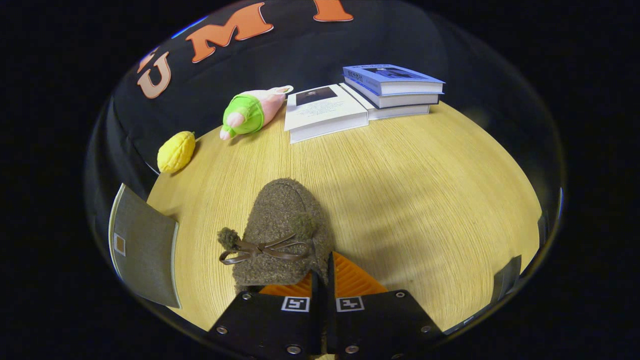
Question: What is the depth value of the green-and-pink plush toy at [251, 113]?
1: 0.099 m 2: 0.179 m 3: 0.588 m 4: 0.325 m
Answer: 4

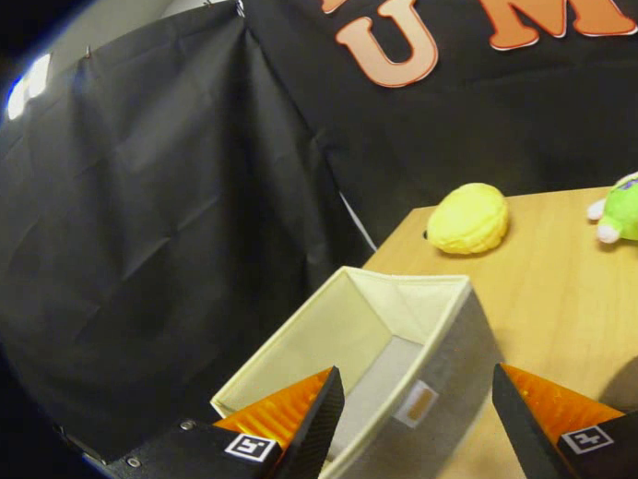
Question: What is the depth value of the wooden table at [591, 307]?
1: 0.118 m 2: 0.254 m
Answer: 2

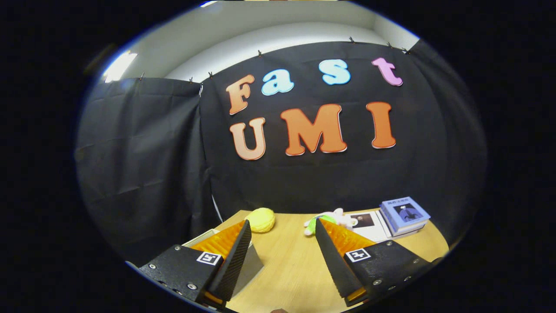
Question: What is the depth value of the grey box at [248, 266]?
1: 0.163 m 2: 0.047 m 3: 0.088 m 4: 0.304 m
Answer: 4

